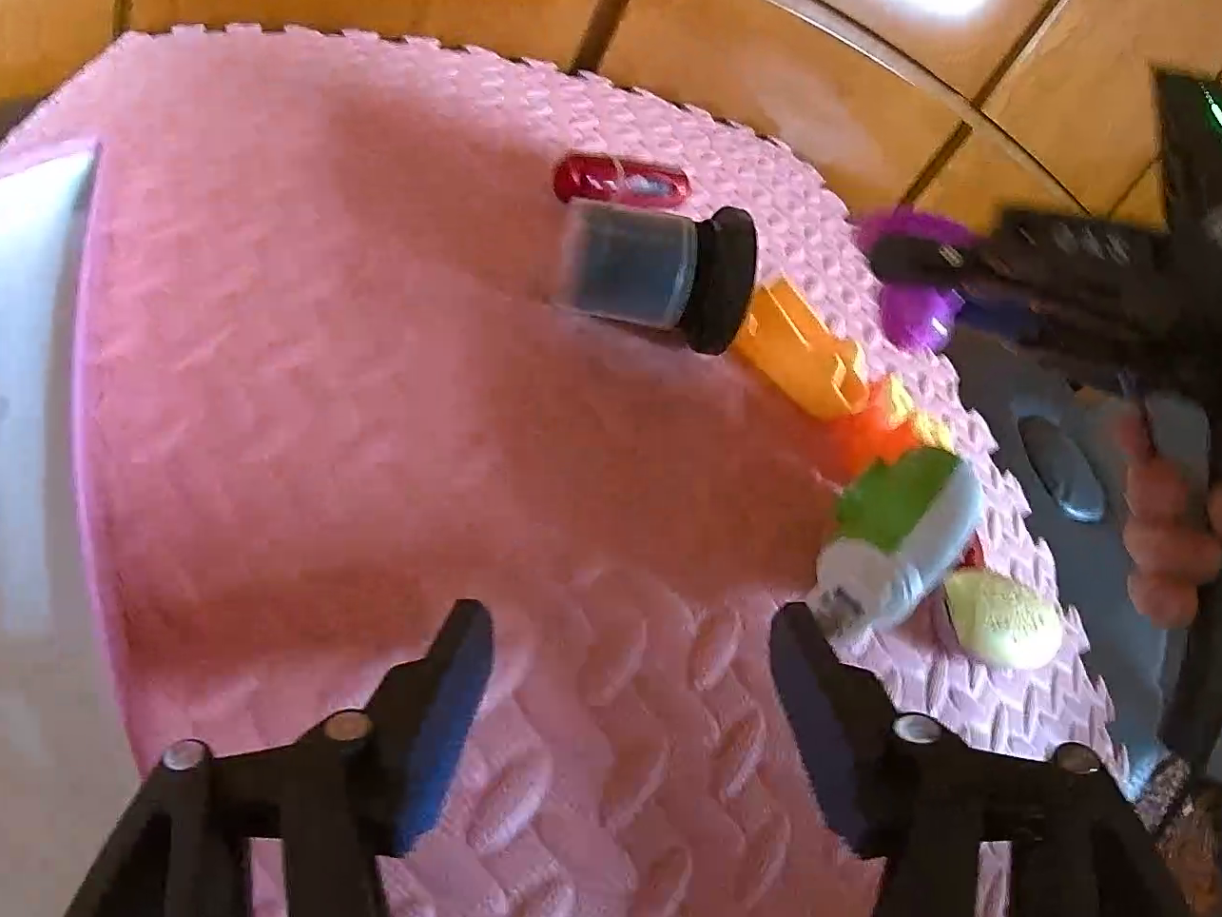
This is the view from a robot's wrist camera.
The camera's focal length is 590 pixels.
Operator: Not the length, the width: how wide is the black cap?
Robot: 2.1 cm
